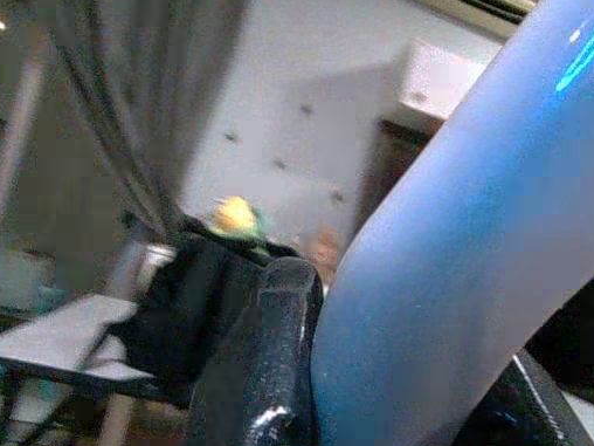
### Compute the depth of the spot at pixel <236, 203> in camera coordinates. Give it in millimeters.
Approx. 834 mm.

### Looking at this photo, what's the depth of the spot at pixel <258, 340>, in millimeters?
Approx. 64 mm.

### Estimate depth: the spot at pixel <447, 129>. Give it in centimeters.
Approx. 6.2 cm.

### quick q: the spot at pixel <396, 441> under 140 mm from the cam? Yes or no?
Yes.

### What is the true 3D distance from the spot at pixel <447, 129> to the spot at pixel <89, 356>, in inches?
Approx. 33.7 in.

